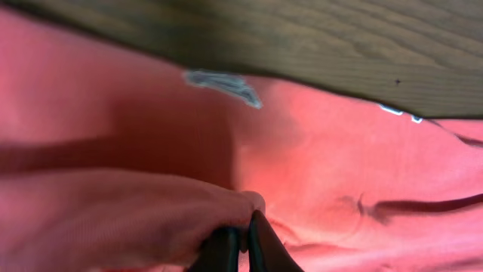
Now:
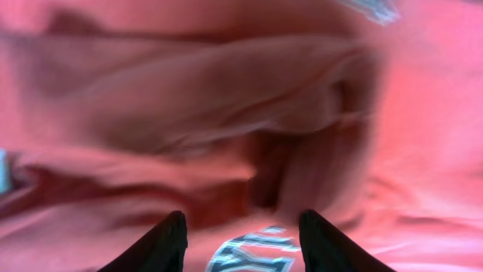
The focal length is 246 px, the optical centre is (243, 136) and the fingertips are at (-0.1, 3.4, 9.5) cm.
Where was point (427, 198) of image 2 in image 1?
[302, 230]
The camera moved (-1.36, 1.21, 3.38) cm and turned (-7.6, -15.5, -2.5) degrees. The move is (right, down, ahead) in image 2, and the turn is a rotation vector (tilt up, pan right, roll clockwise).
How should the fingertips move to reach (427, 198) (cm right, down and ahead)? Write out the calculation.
Match in image 1: (302, 230)
Lens distortion: small
Corrected for the turn = (302, 230) rotated by (7.6, 15.5, 2.5) degrees = (371, 206)
Disparity in x = 371 − 427 = -56 px
Pixels from centre = 371 − 243 = 128 px
Depth = (focal length × move right − pixels from centre × move ahead) / disparity = (246 × (-1.36) − 128 × 3.38) / (-56) = (-334.56 − 432.64) / (-56) = -767.2 / (-56) = 13.7 cm
Right of the camera ≈ 10.4 cm
Down from the camera ≈ 3.5 cm
Offset = (right, down, depth) − fingertips = (10.4, 3.5, 13.7) − (-0.1, 3.4, 9.5) = (10.5, 0.1, 4.2) cm
Is that point where the fingertips would close? no
